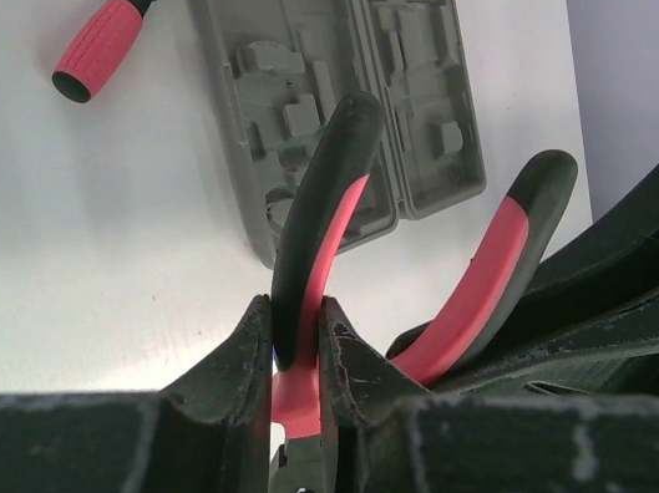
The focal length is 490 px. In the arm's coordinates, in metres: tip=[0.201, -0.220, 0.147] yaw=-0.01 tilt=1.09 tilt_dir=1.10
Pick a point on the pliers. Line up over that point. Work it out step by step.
Pliers: pixel (492, 285)
Where the gripper would land: (129, 296)
Error right in the picture ≈ 0.027 m
Error up in the picture ≈ 0.007 m
Picture right, in the arm's axes = (cos(yaw), sin(yaw)) = (cos(-0.01), sin(-0.01)) = (1.000, -0.010)
Picture up, in the arm's axes = (-sin(yaw), cos(yaw)) = (0.010, 1.000)
Move = error right × picture right + error up × picture up = 0.027 × (1.000, -0.010) + 0.007 × (0.010, 1.000) = (0.027, 0.007) m
New position = tip + move = (0.201, -0.220) + (0.027, 0.007) = (0.228, -0.213) m
Length of the move = √(0.027² + 0.007²) = 0.028 m
Lined up before the move (within 0.02 m)? 0.028 ≥ 0.02, so no
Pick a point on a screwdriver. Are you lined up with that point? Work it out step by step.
Screwdriver: pixel (105, 40)
Where the gripper would land: (129, 296)
Error right in the picture ≈ -0.020 m
Error up in the picture ≈ 0.123 m
Picture right, in the arm's axes = (cos(yaw), sin(yaw)) = (cos(-0.01), sin(-0.01)) = (1.000, -0.010)
Picture up, in the arm's axes = (-sin(yaw), cos(yaw)) = (0.010, 1.000)
Move = error right × picture right + error up × picture up = -0.020 × (1.000, -0.010) + 0.123 × (0.010, 1.000) = (-0.019, 0.123) m
New position = tip + move = (0.201, -0.220) + (-0.019, 0.123) = (0.182, -0.097) m
Length of the move = √((-0.019)² + 0.123²) = 0.124 m
Lined up (within 0.02 m)? 0.124 ≥ 0.02, so no
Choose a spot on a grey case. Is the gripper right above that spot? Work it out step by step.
Grey case: pixel (304, 28)
Where the gripper would land: (129, 296)
Error right in the picture ≈ 0.113 m
Error up in the picture ≈ 0.175 m
Picture right, in the arm's axes = (cos(yaw), sin(yaw)) = (cos(-0.01), sin(-0.01)) = (1.000, -0.010)
Picture up, in the arm's axes = (-sin(yaw), cos(yaw)) = (0.010, 1.000)
Move = error right × picture right + error up × picture up = 0.113 × (1.000, -0.010) + 0.175 × (0.010, 1.000) = (0.115, 0.174) m
New position = tip + move = (0.201, -0.220) + (0.115, 0.174) = (0.316, -0.046) m
Length of the move = √(0.115² + 0.174²) = 0.209 m
Lined up (within 0.02 m)? 0.209 ≥ 0.02, so no
